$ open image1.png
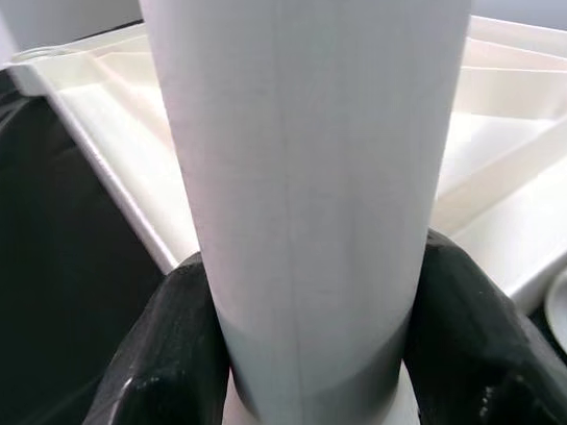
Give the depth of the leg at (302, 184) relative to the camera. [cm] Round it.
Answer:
5 cm.
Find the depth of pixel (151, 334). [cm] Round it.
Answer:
Estimated at 6 cm.
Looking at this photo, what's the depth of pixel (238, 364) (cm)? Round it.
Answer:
It's roughly 7 cm from the lens.
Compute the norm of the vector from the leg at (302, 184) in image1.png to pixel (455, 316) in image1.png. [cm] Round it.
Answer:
roughly 3 cm
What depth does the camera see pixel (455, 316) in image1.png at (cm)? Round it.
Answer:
I'd say 6 cm.
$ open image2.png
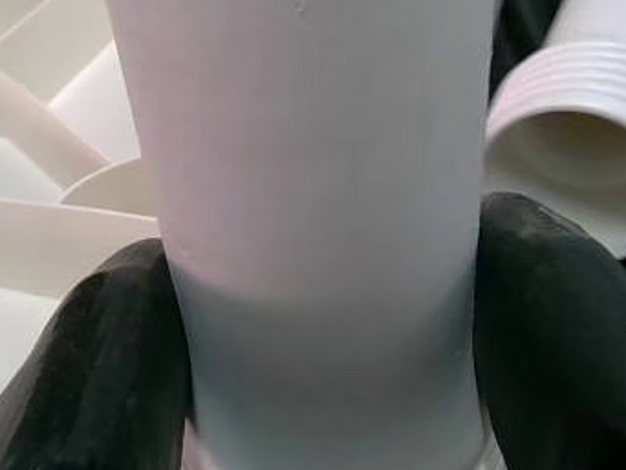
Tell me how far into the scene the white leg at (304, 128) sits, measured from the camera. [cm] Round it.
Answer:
Maybe 6 cm.
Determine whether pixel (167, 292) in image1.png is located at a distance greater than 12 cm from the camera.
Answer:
nope
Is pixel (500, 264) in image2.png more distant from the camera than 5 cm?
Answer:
yep
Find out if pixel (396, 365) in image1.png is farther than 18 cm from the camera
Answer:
nope
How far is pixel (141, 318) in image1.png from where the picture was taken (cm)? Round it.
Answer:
Pixel (141, 318) in image1.png sits about 7 cm away.
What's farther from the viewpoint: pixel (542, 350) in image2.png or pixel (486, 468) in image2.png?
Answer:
That would be pixel (486, 468) in image2.png.
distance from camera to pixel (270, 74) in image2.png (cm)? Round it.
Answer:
That's 6 cm.
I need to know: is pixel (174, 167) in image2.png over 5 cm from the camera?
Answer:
yep
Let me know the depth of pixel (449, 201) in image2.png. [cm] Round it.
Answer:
Roughly 7 cm from the viewpoint.
